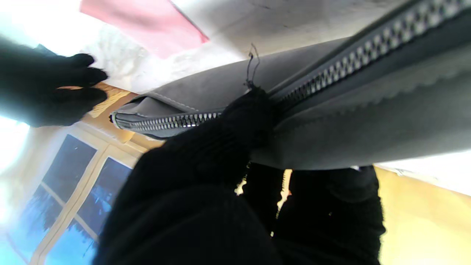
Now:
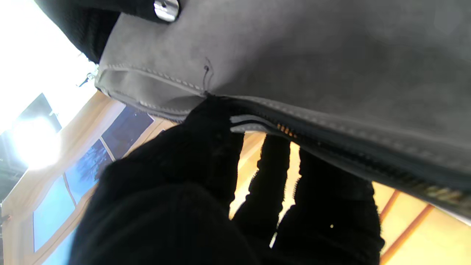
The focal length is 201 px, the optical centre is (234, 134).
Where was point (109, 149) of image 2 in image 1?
[54, 191]
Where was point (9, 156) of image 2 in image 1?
out of view
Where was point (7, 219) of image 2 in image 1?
out of view
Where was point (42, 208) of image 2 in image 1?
out of view
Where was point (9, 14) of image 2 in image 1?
out of view
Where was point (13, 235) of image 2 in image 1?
out of view
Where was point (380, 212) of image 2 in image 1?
hidden
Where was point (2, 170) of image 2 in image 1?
out of view
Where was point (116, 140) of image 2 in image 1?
[60, 179]
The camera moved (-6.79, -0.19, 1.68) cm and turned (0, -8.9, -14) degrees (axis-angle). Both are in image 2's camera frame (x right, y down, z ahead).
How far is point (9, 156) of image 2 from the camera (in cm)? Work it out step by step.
In image 1: out of view, so can't triangulate
Estimated depth ≈ 293.3 cm
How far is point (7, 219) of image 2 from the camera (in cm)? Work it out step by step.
In image 1: out of view, so can't triangulate
Estimated depth ≈ 85.3 cm
